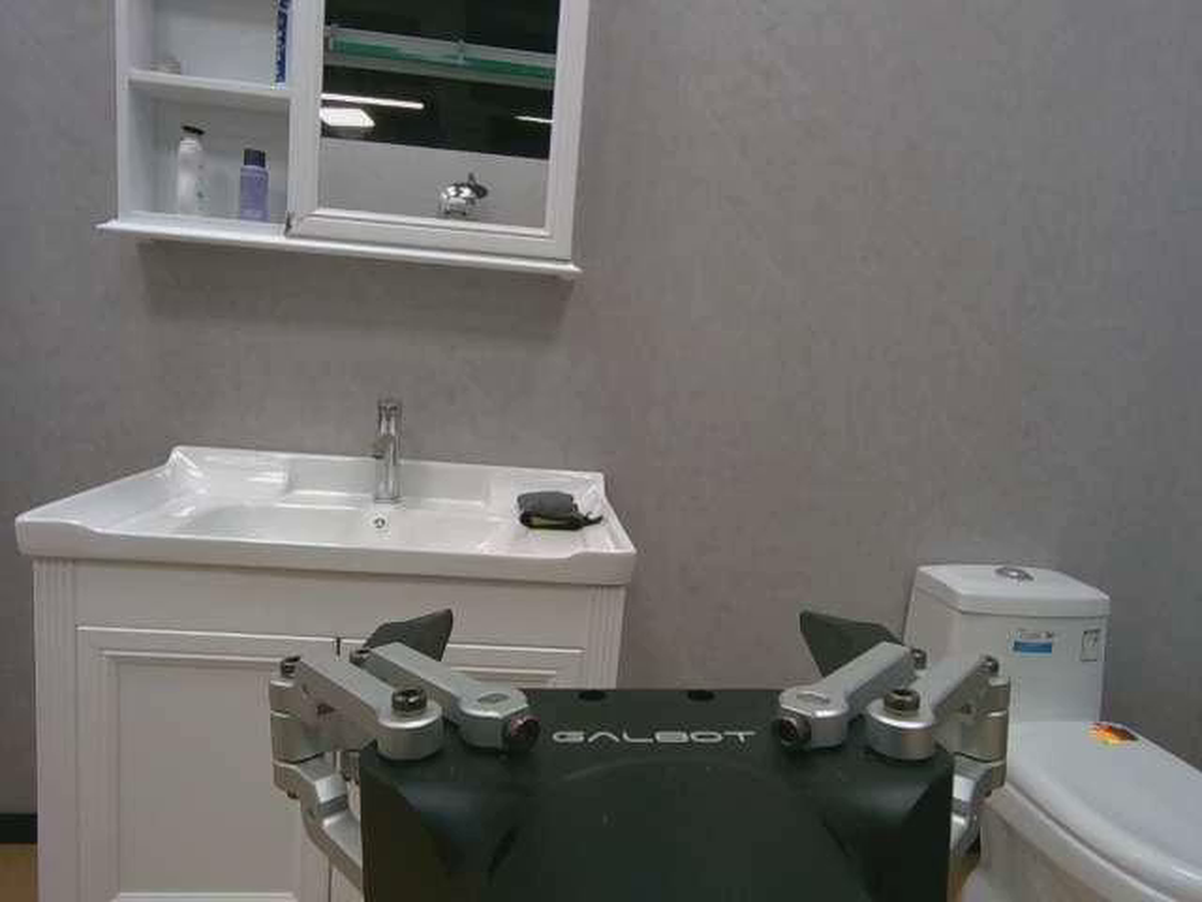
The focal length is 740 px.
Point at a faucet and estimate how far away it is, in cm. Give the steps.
Pixel: (385, 450)
Edge pixels: (386, 399), (386, 502)
Size in the image = 502 − 399 = 103 px
Real size ≈ 18.9 cm
Distance = focal length × real size / size in the image = 740 × 18.9 / 103 = 135.8 cm
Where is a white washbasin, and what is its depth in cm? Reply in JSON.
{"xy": [218, 506], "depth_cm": 125.0}
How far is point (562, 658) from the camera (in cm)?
100.3
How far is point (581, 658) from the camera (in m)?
1.007
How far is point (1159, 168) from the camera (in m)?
1.422
